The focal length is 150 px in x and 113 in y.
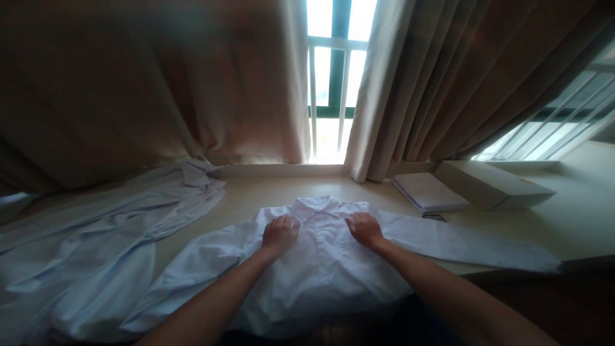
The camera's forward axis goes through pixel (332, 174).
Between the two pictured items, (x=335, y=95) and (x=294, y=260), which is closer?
(x=294, y=260)

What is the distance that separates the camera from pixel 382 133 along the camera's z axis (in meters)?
0.603

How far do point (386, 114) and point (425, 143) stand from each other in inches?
14.85

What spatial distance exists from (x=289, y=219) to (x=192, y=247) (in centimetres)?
29.1

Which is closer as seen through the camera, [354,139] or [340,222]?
[340,222]

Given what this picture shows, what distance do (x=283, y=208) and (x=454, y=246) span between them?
0.588 metres

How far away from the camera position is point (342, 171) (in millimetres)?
792

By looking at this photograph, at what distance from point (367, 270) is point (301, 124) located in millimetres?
702

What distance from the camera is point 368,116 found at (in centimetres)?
58.4

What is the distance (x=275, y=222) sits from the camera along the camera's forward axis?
442 mm

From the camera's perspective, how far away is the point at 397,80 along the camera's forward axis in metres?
0.483

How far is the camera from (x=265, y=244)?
39.3 centimetres

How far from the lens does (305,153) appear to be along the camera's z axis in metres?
0.815

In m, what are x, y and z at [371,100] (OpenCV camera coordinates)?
(0.140, -0.355, 0.552)

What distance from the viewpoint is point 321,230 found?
0.499 m

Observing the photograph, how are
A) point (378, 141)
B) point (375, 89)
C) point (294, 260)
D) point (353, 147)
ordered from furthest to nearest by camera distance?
point (353, 147) → point (378, 141) → point (375, 89) → point (294, 260)

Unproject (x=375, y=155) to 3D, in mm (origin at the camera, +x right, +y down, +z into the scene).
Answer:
(187, -108, 673)

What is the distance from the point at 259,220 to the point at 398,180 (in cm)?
65.5

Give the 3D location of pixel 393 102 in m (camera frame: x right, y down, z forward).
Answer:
(0.209, -0.330, 0.527)

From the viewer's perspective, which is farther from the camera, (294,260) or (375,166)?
(375,166)

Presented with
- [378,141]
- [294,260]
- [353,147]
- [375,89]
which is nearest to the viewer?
[294,260]

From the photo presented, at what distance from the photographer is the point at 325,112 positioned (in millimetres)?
764

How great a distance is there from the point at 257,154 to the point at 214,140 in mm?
184
